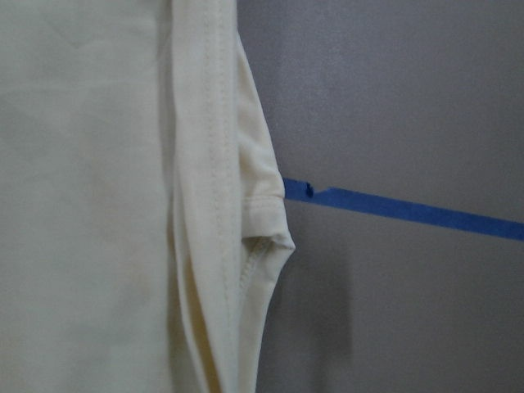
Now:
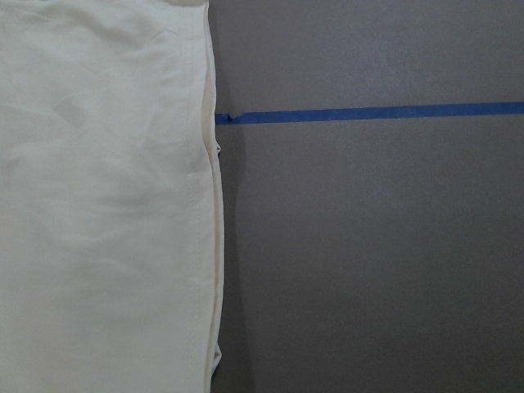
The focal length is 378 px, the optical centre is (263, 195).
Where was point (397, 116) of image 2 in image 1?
out of view
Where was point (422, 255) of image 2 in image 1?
out of view
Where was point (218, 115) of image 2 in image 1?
[292, 182]
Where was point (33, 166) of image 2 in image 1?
out of view
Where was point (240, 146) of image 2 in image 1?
[323, 247]
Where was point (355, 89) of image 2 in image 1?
[485, 186]
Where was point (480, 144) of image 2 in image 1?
out of view
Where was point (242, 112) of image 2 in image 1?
[329, 186]
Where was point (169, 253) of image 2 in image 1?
out of view
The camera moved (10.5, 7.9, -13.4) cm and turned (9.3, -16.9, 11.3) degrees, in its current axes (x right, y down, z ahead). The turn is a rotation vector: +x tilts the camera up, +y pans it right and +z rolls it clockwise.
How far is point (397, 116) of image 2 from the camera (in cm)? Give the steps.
In image 1: out of view, so can't triangulate
Depth by eye ≈ 28.9 cm
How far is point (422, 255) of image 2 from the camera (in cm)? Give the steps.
In image 1: out of view, so can't triangulate
Depth by eye ≈ 25.5 cm
